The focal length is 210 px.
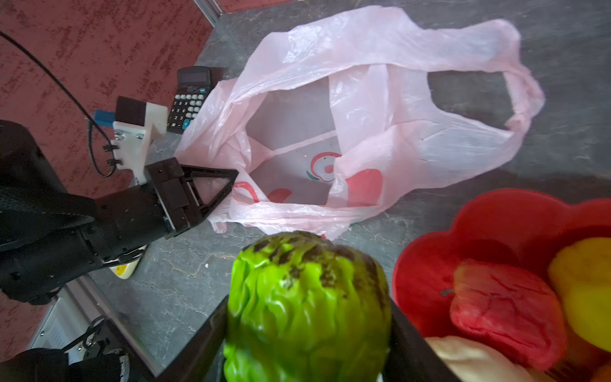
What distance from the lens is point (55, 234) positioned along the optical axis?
169 mm

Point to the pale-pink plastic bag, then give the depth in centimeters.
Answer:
(380, 108), 21.5 centimeters

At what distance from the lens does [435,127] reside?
0.697 feet

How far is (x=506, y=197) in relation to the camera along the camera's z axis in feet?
0.616

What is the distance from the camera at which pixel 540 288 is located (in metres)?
0.155

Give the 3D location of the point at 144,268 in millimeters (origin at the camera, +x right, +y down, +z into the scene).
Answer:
(-301, 149, 411)

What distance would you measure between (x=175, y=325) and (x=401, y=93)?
1.446ft

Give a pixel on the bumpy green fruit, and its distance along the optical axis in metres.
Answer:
[307, 298], 0.068 metres

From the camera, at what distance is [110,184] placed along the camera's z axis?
53.7cm

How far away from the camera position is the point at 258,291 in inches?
3.01

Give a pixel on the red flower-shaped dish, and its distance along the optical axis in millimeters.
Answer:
(495,205), 193 millimeters

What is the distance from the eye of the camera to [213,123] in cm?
24.4

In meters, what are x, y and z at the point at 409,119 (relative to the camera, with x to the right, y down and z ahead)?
(0.110, -0.063, 0.219)

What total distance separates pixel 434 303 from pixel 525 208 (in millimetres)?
113

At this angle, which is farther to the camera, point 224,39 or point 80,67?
point 224,39

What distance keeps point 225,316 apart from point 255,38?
57.6 centimetres

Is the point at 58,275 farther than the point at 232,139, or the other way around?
the point at 232,139

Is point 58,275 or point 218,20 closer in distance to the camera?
point 58,275

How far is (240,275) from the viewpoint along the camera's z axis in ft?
0.282

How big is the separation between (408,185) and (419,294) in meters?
0.100
